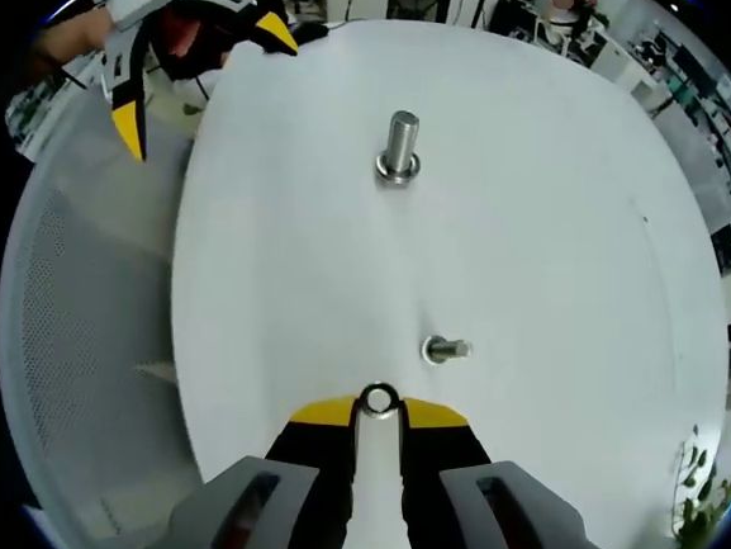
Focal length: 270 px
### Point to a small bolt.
(446, 349)

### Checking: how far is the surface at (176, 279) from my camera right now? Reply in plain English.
Maybe 18.9cm.

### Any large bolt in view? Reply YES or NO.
YES

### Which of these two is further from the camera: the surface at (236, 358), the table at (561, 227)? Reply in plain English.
My answer is the table at (561, 227).

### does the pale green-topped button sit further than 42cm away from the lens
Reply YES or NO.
I can't answer that: there isn't a pale green-topped button in the photo.

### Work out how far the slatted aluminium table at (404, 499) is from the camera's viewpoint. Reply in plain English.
This image doesn't seem to have a slatted aluminium table in it.

